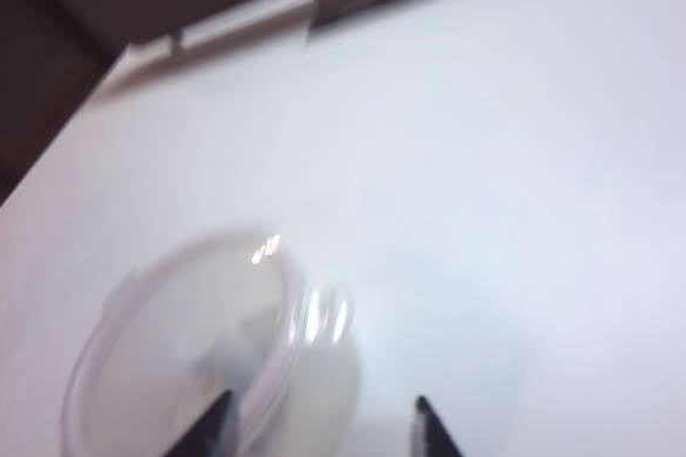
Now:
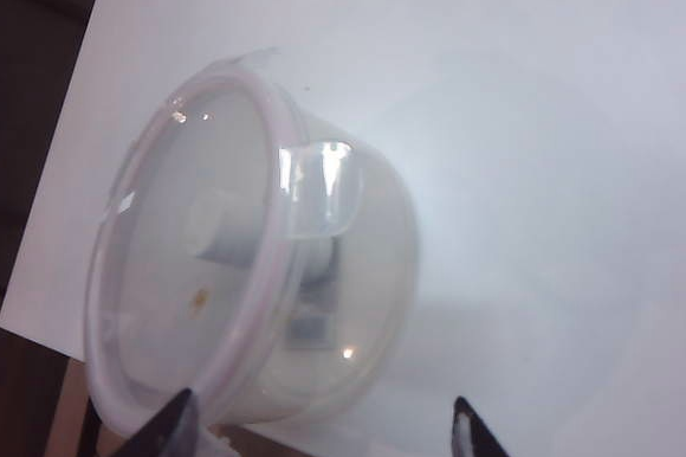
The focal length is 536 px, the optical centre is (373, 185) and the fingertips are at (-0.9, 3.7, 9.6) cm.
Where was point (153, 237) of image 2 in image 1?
[140, 350]
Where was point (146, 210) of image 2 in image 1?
[134, 326]
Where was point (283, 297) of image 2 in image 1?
[281, 387]
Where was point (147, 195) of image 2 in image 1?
[137, 315]
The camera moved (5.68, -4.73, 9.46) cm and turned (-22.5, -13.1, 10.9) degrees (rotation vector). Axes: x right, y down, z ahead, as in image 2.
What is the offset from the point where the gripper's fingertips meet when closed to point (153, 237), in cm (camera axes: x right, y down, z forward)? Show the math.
Same point in image 1: (140, 350)
Lens distortion: small
With the camera's turn undone = (140, 350) rotated by (22.5, 13.1, -10.9) degrees = (295, 157)
Disparity in x = 295 − 153 = 142 px
Pixels from centre = 295 − 373 = -78 px
Depth = (focal length × move right − pixels from centre × move ahead) ÷ disparity = (536 × 5.68 − (-78) × 9.46) ÷ 142 = (3044.48 − (-737.88)) ÷ 142 = 3782.36 ÷ 142 = 26.6 cm
Right of the camera = (x − centre x) × depth ÷ focal length = (153 − 373) × 26.6 ÷ 536 = -10.9 cm
Down from the camera = (y − centre y) × depth ÷ focal length = (237 − 185) × 26.6 ÷ 536 = 2.6 cm
Offset = (right, down, depth) − fingertips = (-10.9, 2.6, 26.6) − (-0.9, 3.7, 9.6) = (-10.0, -1.1, 17.0) cm
Would closing now pinch that exact spot? no
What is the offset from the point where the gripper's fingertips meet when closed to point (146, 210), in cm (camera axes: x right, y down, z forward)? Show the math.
Same point in image 1: (134, 326)
Lens distortion: small
With the camera's turn undone = (134, 326) rotated by (22.5, 13.1, -10.9) degrees = (284, 138)
Disparity in x = 284 − 146 = 138 px
Pixels from centre = 284 − 373 = -89 px
Depth = (focal length × move right − pixels from centre × move ahead) ÷ disparity = (536 × 5.68 − (-89) × 9.46) ÷ 138 = (3044.48 − (-841.94)) ÷ 138 = 3886.42 ÷ 138 = 28.2 cm
Right of the camera = (x − centre x) × depth ÷ focal length = (146 − 373) × 28.2 ÷ 536 = -11.9 cm
Down from the camera = (y − centre y) × depth ÷ focal length = (210 − 185) × 28.2 ÷ 536 = 1.3 cm
Offset = (right, down, depth) − fingertips = (-11.9, 1.3, 28.2) − (-0.9, 3.7, 9.6) = (-11.0, -2.4, 18.6) cm
Would closing now pinch that exact spot? no
